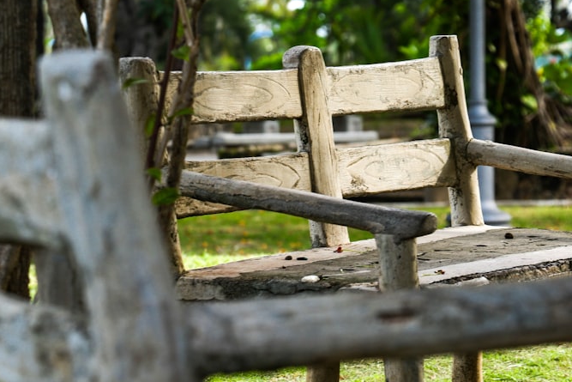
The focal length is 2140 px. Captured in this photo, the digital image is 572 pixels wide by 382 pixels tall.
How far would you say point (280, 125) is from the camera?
102ft

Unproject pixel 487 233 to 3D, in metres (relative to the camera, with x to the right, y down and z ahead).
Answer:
(0.65, 0.14, 6.88)

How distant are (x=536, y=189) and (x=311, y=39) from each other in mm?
10244

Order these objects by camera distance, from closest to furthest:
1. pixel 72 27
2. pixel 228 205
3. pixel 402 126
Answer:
pixel 72 27 < pixel 228 205 < pixel 402 126

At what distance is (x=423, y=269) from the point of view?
18.1ft

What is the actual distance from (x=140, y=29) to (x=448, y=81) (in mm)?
27874

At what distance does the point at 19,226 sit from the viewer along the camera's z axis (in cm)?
218

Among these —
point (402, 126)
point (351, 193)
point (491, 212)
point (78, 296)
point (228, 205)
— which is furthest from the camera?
point (402, 126)

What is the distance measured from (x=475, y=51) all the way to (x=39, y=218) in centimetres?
1513

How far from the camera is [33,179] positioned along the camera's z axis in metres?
2.10

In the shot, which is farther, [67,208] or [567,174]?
[567,174]

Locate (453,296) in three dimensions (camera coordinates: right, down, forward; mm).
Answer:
(177, 111, 2256)

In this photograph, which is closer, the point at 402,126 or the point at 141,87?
the point at 141,87

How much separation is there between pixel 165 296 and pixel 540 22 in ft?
77.0

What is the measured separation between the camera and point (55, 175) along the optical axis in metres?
2.06

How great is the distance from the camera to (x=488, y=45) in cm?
2028

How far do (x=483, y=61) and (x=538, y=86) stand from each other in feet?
13.7

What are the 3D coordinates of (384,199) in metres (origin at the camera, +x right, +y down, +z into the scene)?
(1.01, 0.09, 21.81)

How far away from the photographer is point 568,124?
22.2 m

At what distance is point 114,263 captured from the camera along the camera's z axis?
6.52 ft

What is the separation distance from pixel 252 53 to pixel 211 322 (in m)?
74.6

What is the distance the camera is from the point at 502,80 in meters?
20.7

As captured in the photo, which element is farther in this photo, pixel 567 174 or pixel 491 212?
pixel 491 212
